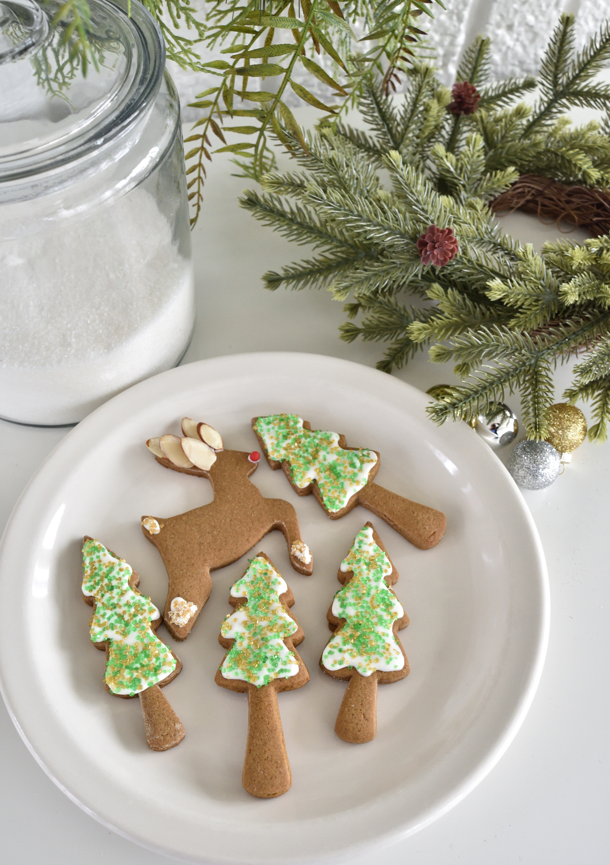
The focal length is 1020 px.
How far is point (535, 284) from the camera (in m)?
0.538
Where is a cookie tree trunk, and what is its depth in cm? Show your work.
Pixel: (265, 746)
Edge pixels: (262, 685), (268, 797)
Span in pixels = sqrt((268 - 262)^2 + (797 - 685)^2) = 112 px
Real span: about 5.2 cm
Distance = focal length * real span / span in pixels = 1020 * 5.2 / 112 = 47.4 cm
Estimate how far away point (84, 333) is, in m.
0.524
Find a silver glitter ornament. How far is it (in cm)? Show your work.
Pixel: (534, 464)
Edge pixels: (507, 462), (560, 466)
Span in pixels = sqrt((560 - 507)^2 + (466 - 462)^2) = 53 px
Real span: about 2.9 cm
Distance = focal length * real span / span in pixels = 1020 * 2.9 / 53 = 55.8 cm
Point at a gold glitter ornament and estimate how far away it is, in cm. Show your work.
Pixel: (566, 429)
Edge pixels: (564, 402), (567, 462)
Span in pixels = sqrt((567 - 564)^2 + (462 - 402)^2) = 60 px
Real span: about 3.3 cm
Distance = focal length * real span / span in pixels = 1020 * 3.3 / 60 = 56.1 cm
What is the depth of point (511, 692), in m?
0.485
